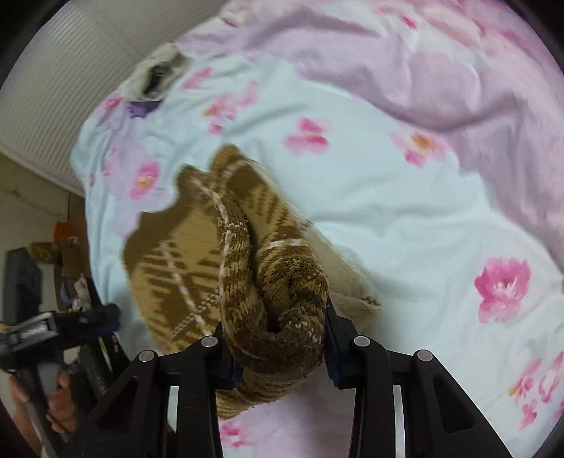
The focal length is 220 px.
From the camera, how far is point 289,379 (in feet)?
0.27

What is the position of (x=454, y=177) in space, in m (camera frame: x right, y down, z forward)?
(0.165, -0.064, 0.159)

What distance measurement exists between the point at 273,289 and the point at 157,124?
47.9cm

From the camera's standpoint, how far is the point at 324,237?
190mm

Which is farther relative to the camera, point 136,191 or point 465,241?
point 136,191

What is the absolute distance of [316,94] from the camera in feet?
0.70

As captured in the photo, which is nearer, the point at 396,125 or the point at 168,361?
the point at 168,361

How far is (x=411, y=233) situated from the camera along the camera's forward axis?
0.543 feet

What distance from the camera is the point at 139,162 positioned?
1.166 feet

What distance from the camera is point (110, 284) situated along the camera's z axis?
284mm

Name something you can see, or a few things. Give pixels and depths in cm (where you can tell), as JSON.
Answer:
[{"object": "brown plaid knit garment", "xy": [247, 268]}, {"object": "floral bedsheet", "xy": [405, 218], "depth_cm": 16.9}]

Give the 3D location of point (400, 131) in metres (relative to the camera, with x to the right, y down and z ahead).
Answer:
(0.119, -0.114, 0.180)

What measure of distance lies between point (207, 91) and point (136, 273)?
31.3 centimetres

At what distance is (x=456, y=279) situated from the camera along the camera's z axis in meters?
0.14

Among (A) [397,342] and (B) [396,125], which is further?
(B) [396,125]

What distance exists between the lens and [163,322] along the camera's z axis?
15.5 cm

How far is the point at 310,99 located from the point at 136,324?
38.2 centimetres

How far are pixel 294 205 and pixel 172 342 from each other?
168 millimetres
